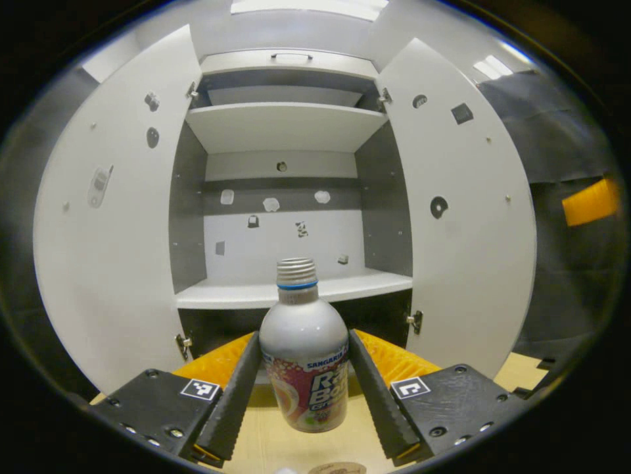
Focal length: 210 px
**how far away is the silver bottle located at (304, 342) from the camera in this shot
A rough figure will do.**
4 in

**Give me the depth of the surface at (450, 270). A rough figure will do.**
11 in

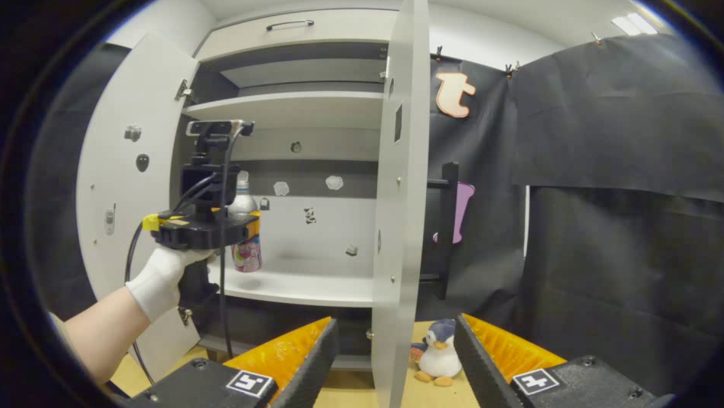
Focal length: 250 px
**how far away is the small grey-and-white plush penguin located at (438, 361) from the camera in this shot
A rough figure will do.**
20 in

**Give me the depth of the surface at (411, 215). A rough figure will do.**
7 in

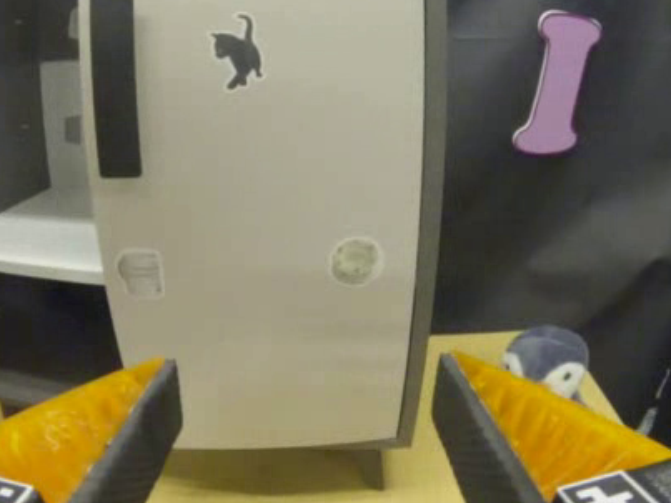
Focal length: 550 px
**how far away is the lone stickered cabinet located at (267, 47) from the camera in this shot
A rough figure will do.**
14 in

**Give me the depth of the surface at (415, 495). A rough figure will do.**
23 in

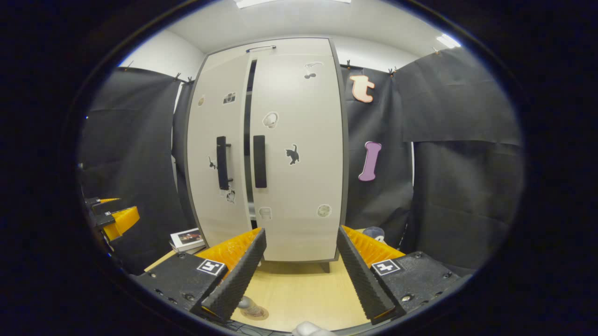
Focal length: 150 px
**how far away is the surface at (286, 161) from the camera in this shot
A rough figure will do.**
15 in

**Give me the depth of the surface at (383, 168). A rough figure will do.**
37 in

